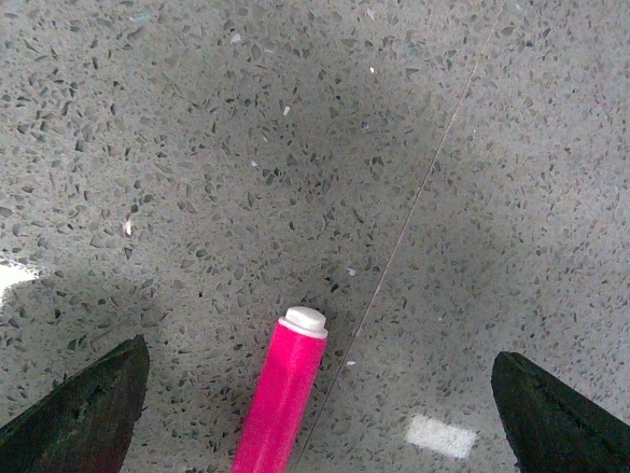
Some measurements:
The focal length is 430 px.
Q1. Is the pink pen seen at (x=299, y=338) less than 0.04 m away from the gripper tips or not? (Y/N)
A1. Y

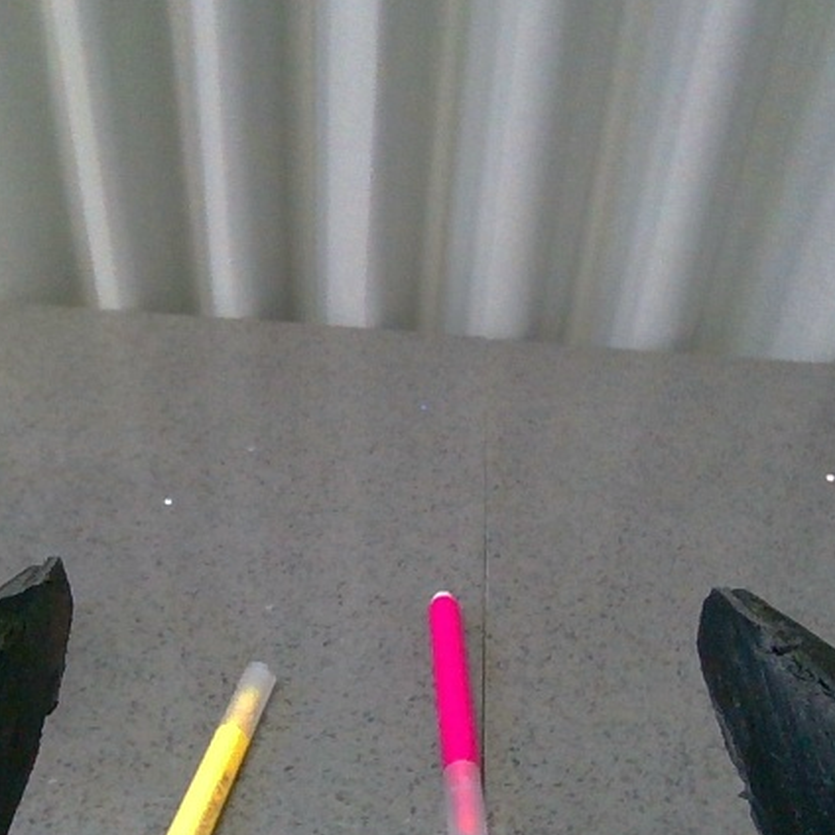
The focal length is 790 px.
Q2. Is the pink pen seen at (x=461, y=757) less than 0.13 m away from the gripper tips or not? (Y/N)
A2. N

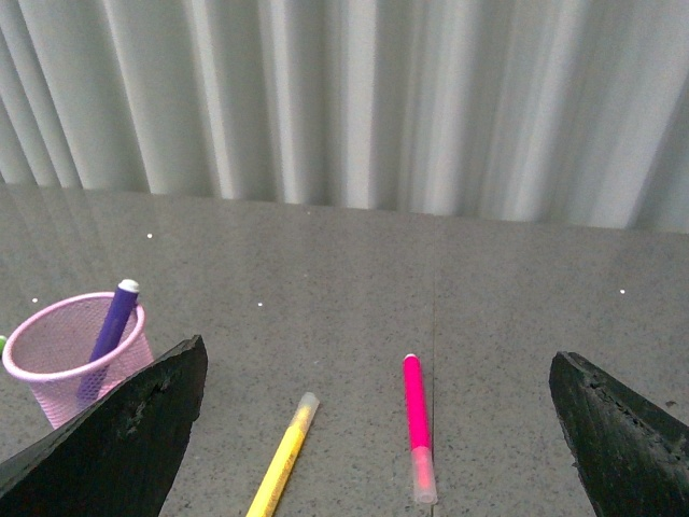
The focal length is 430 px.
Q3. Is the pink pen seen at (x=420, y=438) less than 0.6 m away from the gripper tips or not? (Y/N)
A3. Y

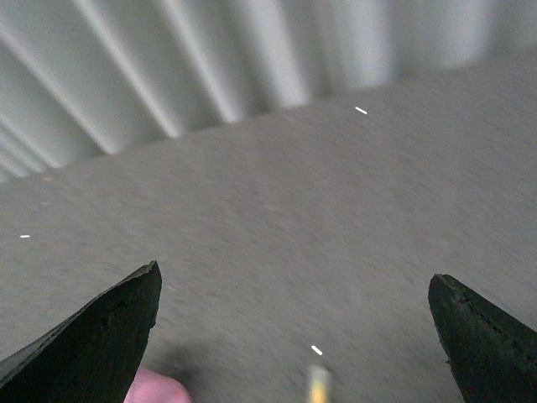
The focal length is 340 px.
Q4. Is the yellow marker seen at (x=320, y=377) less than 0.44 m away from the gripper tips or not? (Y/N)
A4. Y

